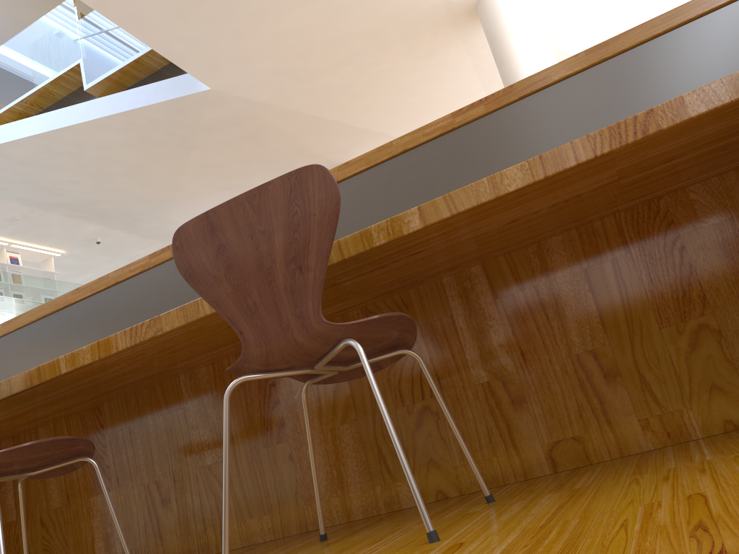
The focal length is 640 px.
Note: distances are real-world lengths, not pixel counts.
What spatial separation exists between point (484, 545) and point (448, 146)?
49.2 inches

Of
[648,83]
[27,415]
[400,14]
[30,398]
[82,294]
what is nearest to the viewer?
[648,83]

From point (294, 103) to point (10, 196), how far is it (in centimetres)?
485

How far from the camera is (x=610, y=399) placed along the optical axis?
5.02 feet

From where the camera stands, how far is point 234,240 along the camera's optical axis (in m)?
1.23

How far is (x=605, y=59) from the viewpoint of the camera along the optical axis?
169cm

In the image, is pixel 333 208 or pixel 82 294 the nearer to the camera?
pixel 333 208

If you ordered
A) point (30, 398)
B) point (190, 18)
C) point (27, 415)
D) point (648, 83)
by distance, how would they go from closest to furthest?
point (648, 83), point (30, 398), point (27, 415), point (190, 18)

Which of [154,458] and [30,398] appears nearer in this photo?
[30,398]

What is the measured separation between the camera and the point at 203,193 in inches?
345

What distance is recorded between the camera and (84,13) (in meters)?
8.82

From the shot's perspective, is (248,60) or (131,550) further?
(248,60)

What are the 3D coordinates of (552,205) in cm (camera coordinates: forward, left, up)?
(139, -40, 15)

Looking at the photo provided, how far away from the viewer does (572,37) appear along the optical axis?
5725 mm

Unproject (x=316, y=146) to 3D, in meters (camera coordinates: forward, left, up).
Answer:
(7.29, 0.60, 1.49)

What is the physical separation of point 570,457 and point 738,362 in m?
0.44

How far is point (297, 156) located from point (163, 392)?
18.9 ft

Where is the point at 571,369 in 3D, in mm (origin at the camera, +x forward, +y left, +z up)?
(1576, -499, -228)

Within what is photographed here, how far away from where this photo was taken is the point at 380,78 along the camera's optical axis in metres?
5.97

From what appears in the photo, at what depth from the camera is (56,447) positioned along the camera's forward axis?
5.30 feet

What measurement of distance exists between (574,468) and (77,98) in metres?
6.81

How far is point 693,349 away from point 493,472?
1.84ft

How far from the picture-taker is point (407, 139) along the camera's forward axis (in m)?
1.90
